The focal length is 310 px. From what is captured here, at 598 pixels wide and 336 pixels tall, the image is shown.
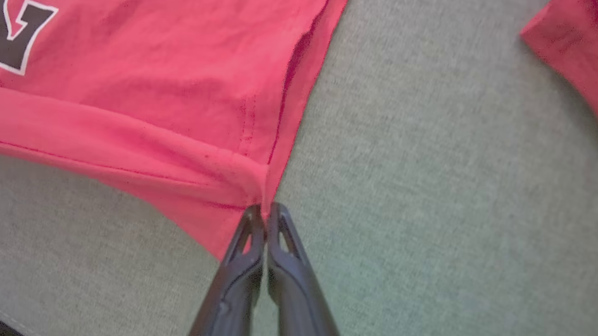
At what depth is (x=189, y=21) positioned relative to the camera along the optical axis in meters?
0.159

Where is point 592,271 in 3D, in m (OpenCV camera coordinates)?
(0.128, 0.045, 0.143)

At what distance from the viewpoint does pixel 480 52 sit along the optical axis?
161 mm

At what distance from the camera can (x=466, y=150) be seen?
15.2 centimetres

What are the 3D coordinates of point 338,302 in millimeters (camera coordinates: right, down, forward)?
(18, 63, 144)

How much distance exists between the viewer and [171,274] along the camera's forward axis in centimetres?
14.7

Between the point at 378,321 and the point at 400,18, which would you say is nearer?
the point at 378,321

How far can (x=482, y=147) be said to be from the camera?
15.2 cm

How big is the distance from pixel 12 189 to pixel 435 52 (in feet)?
0.771

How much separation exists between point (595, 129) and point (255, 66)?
0.518 feet

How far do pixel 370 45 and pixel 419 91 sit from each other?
0.107 feet

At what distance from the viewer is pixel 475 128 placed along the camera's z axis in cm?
15.4

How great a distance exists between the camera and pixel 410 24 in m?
0.163

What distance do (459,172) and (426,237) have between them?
0.033m

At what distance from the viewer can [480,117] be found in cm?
15.5

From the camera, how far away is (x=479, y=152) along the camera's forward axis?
152 mm

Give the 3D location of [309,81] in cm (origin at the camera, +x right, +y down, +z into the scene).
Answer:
(0.5, -4.2, 15.4)

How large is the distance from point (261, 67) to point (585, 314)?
18.0 centimetres

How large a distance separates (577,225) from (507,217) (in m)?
0.030
